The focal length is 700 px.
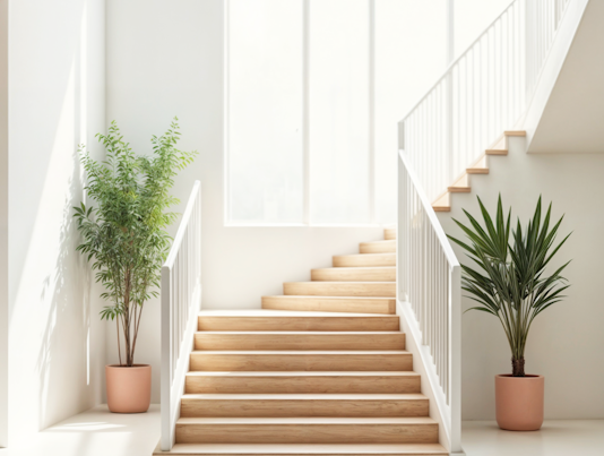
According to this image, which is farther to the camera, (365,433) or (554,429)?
(554,429)

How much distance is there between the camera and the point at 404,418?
4.44m

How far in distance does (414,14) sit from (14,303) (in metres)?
4.55

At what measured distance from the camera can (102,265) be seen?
19.1 ft

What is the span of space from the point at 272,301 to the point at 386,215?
1.47 meters

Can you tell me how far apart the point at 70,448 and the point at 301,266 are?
2.66 metres

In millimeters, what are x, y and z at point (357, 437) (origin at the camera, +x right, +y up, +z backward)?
(338, -1264, -4254)

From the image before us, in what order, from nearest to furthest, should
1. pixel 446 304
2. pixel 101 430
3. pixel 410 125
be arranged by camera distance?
pixel 446 304 → pixel 101 430 → pixel 410 125

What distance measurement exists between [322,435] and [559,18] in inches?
133

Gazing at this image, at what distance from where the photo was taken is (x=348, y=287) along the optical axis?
19.4 ft

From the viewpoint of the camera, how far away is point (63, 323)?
17.6 feet

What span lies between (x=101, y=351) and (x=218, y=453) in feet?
8.00

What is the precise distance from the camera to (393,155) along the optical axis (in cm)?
688

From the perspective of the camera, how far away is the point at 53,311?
517 centimetres

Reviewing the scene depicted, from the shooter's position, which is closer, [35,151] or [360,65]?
[35,151]

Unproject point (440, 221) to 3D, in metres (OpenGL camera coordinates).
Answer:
(1.09, 0.05, -5.53)

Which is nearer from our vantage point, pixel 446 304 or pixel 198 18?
pixel 446 304

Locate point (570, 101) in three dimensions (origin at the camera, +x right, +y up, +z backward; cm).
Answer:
(197, 93, -514)

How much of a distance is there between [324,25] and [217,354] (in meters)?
3.51

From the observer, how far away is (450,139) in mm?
6578

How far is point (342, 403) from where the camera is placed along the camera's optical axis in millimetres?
4461

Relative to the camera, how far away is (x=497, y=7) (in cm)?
686

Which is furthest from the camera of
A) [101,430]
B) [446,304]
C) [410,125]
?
[410,125]
